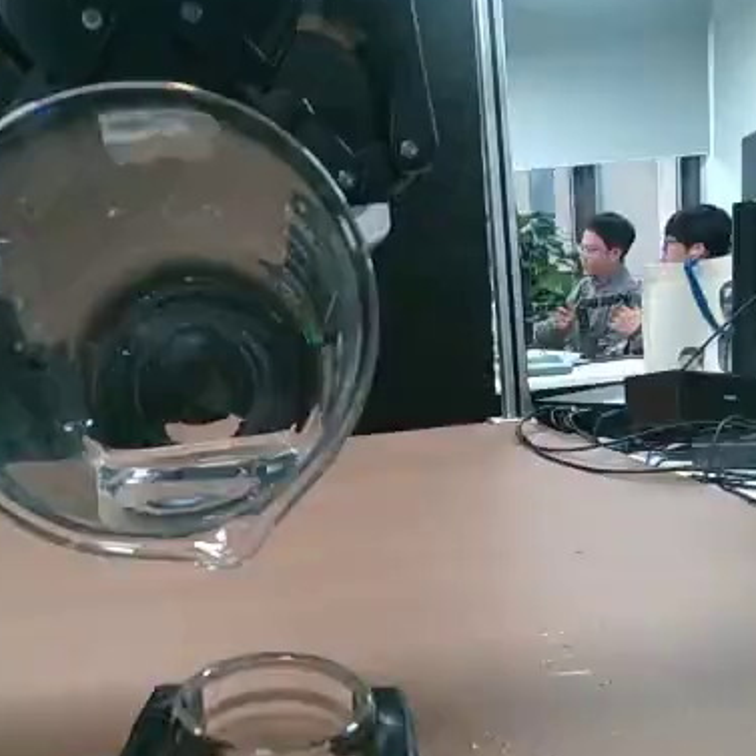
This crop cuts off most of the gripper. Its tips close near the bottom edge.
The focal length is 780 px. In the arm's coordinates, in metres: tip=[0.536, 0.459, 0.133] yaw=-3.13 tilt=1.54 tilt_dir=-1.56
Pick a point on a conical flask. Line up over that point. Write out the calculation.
Conical flask: at (279, 716)
Going straight down, the gripper lands at: (282, 726)
Gap right in the image ~ -0.001 m
Gap up in the image ~ 0.001 m
Image right, in the arm's axes = (cos(yaw), sin(yaw)) = (cos(-3.13), sin(-3.13)) = (-1.000, -0.012)
Image up, in the arm's axes = (-sin(yaw), cos(yaw)) = (0.012, -1.000)
Move = gap right * image right + gap up * image up = -0.001 * (-1.000, -0.012) + 0.001 * (0.012, -1.000) = (0.001, -0.001) m
Target = tip + move = (0.536, 0.459) + (0.001, -0.001) = (0.537, 0.458) m
Distance to move = sqrt(0.001**2 + (-0.001)**2) = 0.001 m
Lined up before the move (within 0.02 m)? 0.001 < 0.02, so yes
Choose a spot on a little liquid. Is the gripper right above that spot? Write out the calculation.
Little liquid: at (195, 482)
Going straight down, the gripper lands at: (282, 726)
Gap right in the image ~ -0.022 m
Gap up in the image ~ 0.053 m
Image right, in the arm's axes = (cos(yaw), sin(yaw)) = (cos(-3.13), sin(-3.13)) = (-1.000, -0.012)
Image up, in the arm's axes = (-sin(yaw), cos(yaw)) = (0.012, -1.000)
Move = gap right * image right + gap up * image up = -0.022 * (-1.000, -0.012) + 0.053 * (0.012, -1.000) = (0.023, -0.053) m
Target = tip + move = (0.536, 0.459) + (0.023, -0.053) = (0.559, 0.406) m
Distance to move = sqrt(0.023**2 + (-0.053)**2) = 0.058 m
Lined up (within 0.02 m)? 0.058 >= 0.02, so no
